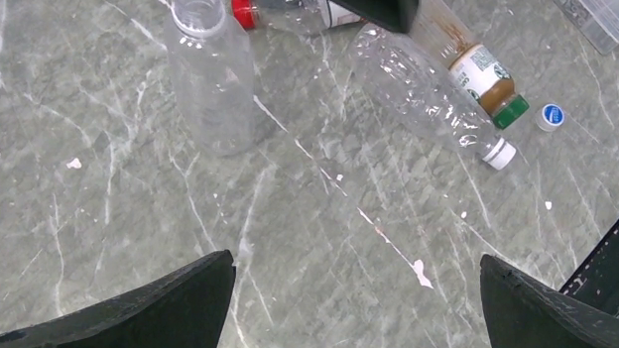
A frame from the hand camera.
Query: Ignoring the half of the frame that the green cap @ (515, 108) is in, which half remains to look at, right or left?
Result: left
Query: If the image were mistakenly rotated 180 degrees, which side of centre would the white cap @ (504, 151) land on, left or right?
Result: left
